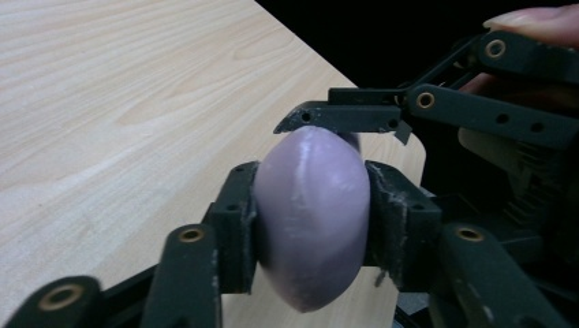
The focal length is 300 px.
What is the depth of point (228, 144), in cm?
25.4
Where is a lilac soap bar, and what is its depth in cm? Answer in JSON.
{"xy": [312, 183], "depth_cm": 7.3}
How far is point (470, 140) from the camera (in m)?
0.150
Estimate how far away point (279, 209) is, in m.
0.076
